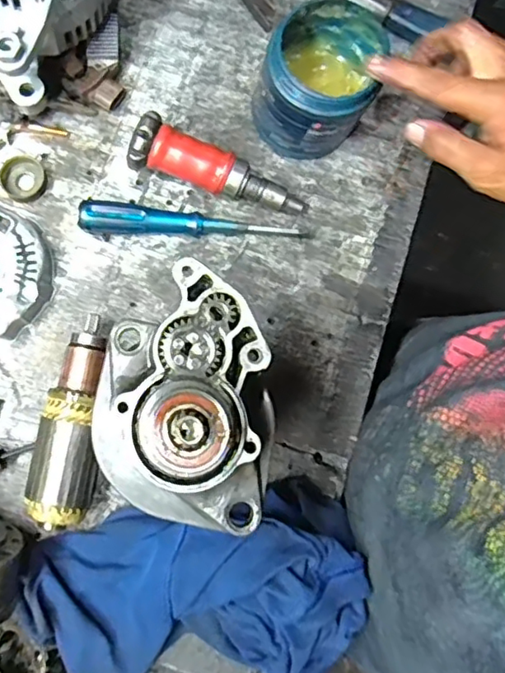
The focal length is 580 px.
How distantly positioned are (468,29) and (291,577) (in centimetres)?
38.5

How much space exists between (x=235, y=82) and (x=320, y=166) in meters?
0.112

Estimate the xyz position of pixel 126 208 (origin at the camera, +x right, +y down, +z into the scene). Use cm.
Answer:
(-10.7, -10.9, 47.0)

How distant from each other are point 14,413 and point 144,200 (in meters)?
0.213

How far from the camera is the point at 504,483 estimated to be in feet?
1.113

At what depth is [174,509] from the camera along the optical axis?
336 millimetres

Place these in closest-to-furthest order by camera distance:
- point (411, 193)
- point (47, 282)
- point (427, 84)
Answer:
point (427, 84)
point (47, 282)
point (411, 193)

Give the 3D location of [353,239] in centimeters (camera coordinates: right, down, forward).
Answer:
(8.6, -8.8, 52.2)

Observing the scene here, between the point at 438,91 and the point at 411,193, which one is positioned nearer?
the point at 438,91

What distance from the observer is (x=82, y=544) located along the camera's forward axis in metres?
0.445

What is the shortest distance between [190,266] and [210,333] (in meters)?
0.039

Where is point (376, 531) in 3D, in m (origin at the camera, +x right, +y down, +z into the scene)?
(0.087, 0.140, 0.454)

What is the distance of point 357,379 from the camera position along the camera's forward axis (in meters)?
0.511

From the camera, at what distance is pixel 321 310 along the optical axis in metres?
0.512

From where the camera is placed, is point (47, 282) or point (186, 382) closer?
point (186, 382)

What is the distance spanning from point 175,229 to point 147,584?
0.275 meters

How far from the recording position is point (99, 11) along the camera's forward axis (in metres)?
0.445

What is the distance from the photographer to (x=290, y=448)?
1.625 feet

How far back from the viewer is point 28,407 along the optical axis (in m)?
0.463

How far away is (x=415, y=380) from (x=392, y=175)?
0.603 feet

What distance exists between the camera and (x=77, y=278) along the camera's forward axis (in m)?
0.480

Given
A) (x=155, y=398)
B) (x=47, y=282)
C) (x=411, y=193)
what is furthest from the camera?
(x=411, y=193)

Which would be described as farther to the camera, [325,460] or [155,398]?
[325,460]
